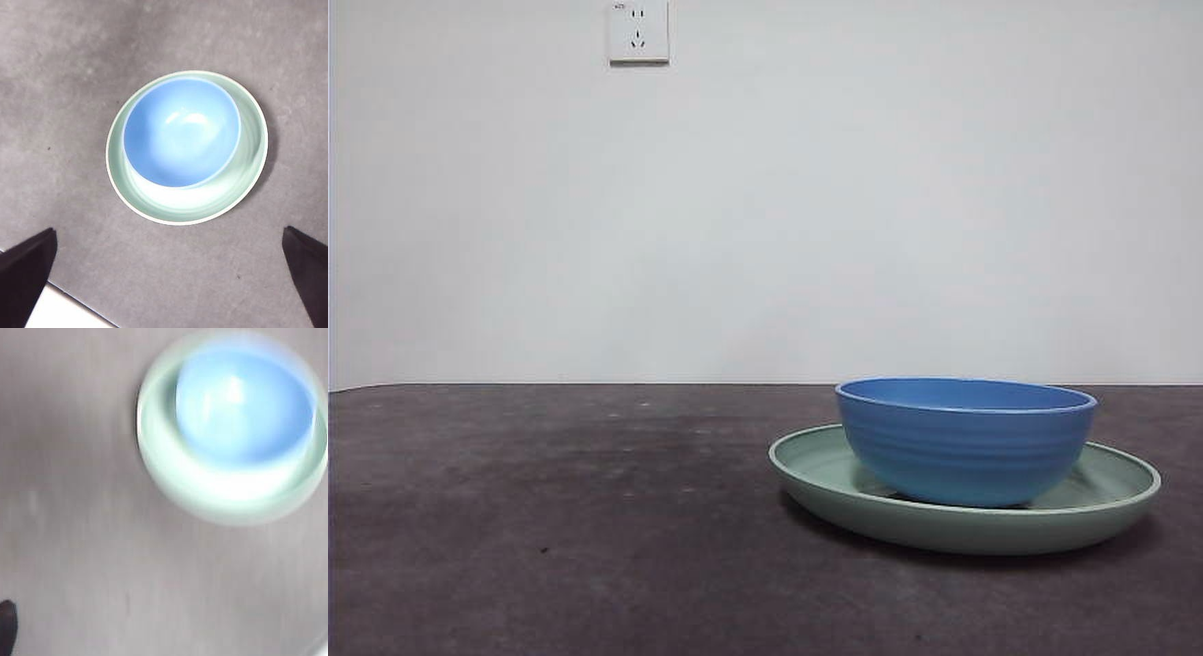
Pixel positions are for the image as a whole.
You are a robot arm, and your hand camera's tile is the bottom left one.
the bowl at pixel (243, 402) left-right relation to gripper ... Right.
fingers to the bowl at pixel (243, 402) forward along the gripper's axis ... 390 millimeters.
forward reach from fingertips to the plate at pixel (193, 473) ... 340 millimeters.
